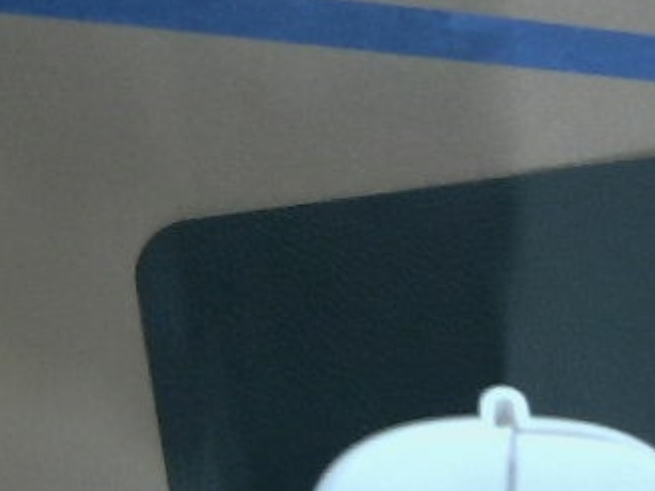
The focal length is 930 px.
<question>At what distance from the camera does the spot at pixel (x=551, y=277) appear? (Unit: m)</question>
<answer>0.200 m</answer>
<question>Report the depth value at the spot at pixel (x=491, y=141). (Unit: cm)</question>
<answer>19.5 cm</answer>
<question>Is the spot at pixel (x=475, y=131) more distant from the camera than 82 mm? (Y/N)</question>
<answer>Y</answer>
